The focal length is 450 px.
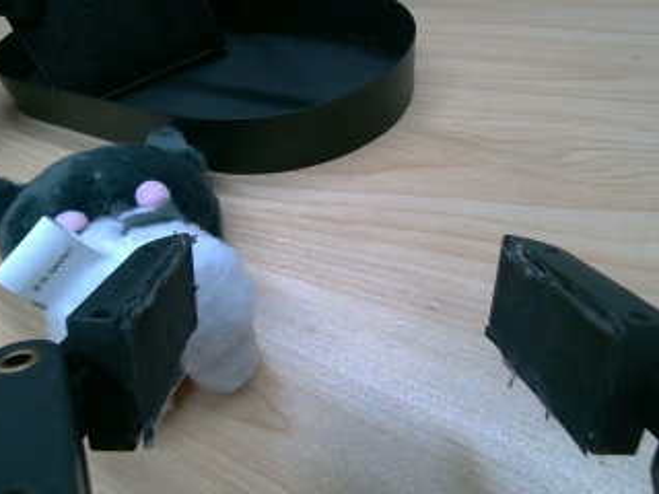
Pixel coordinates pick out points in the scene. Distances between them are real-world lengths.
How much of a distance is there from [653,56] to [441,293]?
0.655 ft

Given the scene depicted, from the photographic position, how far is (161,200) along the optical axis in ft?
0.434

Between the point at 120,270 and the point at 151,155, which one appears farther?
the point at 151,155

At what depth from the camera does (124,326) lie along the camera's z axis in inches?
2.51

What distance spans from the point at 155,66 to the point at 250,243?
0.586 feet

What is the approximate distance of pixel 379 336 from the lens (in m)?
0.145

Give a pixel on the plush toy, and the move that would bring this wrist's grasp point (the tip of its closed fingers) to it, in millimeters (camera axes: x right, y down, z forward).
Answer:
(126,202), offset (-65, -22, 22)

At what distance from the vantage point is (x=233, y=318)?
0.117 metres

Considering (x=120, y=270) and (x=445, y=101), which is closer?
(x=120, y=270)

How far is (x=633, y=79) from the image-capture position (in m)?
0.232

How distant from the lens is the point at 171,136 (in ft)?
0.631

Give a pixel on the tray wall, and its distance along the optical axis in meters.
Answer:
(314,124), 0.194 meters

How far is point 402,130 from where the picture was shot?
22.2cm

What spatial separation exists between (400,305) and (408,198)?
0.054m

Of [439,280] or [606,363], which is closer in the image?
[606,363]

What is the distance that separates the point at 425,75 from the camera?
0.258 meters

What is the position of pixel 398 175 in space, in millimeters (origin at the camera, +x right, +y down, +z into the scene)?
(30, -31, 199)

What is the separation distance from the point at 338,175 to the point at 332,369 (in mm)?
96

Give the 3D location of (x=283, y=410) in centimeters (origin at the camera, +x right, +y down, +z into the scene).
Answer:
(-1.4, 4.8, 13.1)
